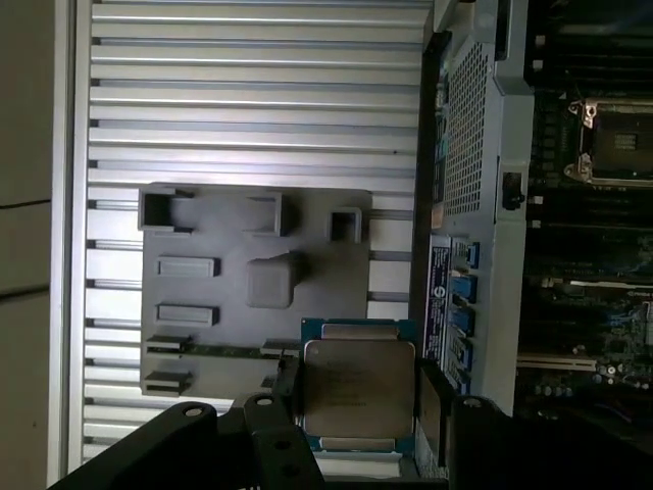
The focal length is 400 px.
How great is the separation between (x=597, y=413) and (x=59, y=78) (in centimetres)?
59.1

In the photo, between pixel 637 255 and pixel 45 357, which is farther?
pixel 45 357

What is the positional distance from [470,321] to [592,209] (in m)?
0.207

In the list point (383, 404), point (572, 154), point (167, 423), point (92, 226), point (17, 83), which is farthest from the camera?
point (17, 83)

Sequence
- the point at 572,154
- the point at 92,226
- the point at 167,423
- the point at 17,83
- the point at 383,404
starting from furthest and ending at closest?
the point at 17,83 > the point at 92,226 > the point at 572,154 > the point at 383,404 > the point at 167,423

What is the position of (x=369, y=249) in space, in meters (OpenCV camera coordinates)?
(0.040, 0.000, 0.386)

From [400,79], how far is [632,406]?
0.351m

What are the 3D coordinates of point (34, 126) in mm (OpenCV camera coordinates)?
(-910, -384, 1236)

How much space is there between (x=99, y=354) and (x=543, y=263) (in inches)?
17.18

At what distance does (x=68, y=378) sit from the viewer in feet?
1.340

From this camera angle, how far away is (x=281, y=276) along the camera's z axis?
0.246 metres

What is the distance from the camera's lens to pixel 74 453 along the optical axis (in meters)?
0.406

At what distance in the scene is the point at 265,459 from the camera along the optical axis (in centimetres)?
8.6

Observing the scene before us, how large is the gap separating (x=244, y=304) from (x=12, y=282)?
1258 millimetres

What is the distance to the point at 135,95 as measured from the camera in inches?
15.43

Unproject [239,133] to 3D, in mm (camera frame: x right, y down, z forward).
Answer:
(-85, -113, 388)

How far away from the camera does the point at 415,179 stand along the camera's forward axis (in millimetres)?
368

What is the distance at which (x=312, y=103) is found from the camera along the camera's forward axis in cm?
38.4

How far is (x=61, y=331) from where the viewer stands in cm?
40.2

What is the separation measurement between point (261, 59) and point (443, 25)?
0.560ft

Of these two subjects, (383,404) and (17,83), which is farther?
(17,83)

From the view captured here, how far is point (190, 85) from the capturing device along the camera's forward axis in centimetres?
38.9

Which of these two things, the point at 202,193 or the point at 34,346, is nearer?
the point at 202,193
